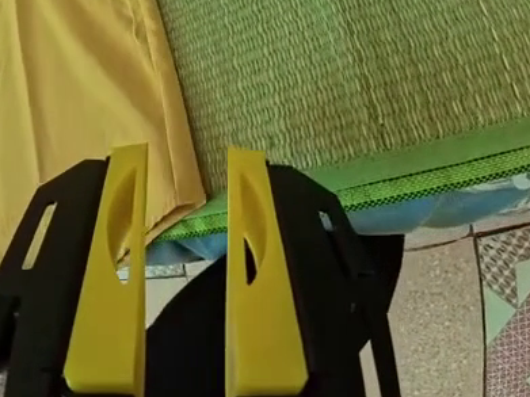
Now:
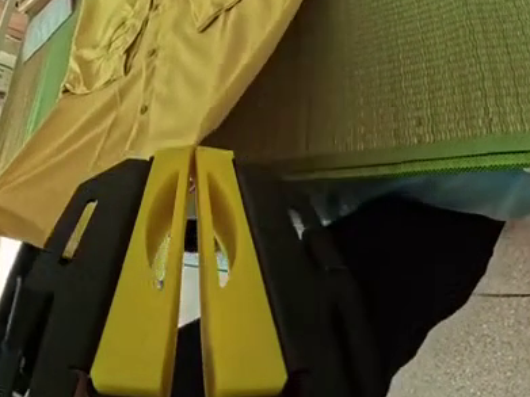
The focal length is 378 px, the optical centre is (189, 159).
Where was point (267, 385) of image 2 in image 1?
on the gripper
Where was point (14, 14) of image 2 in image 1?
out of view
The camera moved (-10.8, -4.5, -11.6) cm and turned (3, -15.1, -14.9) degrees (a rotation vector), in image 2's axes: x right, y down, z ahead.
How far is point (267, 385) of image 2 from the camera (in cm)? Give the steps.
Match in image 1: it moves with the camera, so can't triangulate
Estimated depth ≈ 5.8 cm
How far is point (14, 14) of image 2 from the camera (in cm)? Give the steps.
Match in image 1: out of view, so can't triangulate
Estimated depth ≈ 159.3 cm
